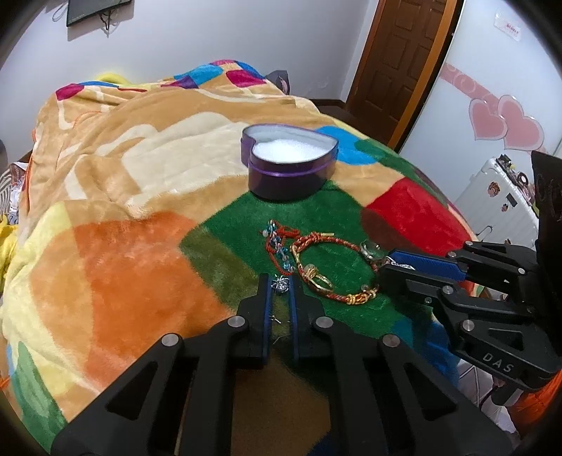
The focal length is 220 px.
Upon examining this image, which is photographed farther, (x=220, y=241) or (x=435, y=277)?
(x=220, y=241)

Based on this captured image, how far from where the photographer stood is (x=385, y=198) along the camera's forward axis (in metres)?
0.200

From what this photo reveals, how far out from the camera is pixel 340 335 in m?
0.070

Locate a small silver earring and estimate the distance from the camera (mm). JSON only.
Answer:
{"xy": [280, 283], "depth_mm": 130}

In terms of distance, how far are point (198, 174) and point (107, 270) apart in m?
0.131

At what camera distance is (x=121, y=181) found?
0.173 meters

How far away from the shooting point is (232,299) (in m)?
0.115

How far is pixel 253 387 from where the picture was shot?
0.261ft

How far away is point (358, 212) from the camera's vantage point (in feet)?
0.607

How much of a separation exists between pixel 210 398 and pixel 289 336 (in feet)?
0.227

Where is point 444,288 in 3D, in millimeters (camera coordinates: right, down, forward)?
(90, 35, 90)

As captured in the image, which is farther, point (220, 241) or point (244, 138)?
point (244, 138)

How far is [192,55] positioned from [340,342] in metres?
1.516

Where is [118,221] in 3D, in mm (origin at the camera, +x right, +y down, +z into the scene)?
(-125, -3, 132)

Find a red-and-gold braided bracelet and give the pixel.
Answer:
[334, 270]

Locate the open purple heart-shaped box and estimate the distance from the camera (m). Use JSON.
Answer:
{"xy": [289, 168], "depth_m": 0.162}

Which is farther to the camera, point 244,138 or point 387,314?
point 244,138

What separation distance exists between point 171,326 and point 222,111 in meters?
0.293

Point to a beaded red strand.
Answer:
[277, 245]

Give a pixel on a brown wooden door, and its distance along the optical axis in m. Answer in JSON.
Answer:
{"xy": [403, 59], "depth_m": 1.157}

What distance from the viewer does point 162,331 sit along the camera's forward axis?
8.0 cm

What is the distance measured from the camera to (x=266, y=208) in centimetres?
17.5
